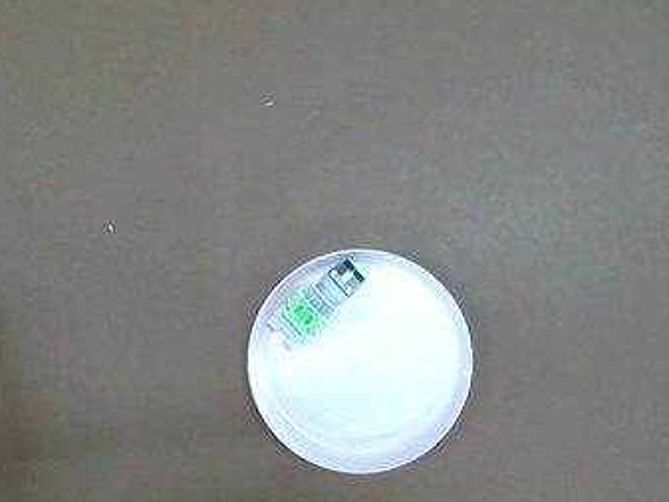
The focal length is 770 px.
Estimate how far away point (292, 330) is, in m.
0.625
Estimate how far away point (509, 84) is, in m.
0.627
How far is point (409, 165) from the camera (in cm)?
63.4
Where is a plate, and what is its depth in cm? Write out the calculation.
Pixel: (362, 399)
Opposite edges: (249, 362), (471, 362)
Apparent size = 471 - 249 = 222 px
True size ~ 18.4 cm
Depth = focal length * true size / apparent size = 770 * 18.4 / 222 = 63.8 cm
